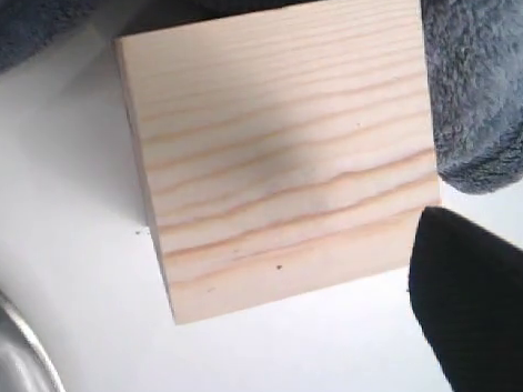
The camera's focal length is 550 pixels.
[INFO] the wooden cube at (282, 153) left or right of hand: right
[INFO] sideways alignment to the plate at (24, 363) (cm; positive means left): 7
[INFO] Gripper-view vertical move to the plate at (24, 363): down
[INFO] the plate at (24, 363) range from camera (cm): 21
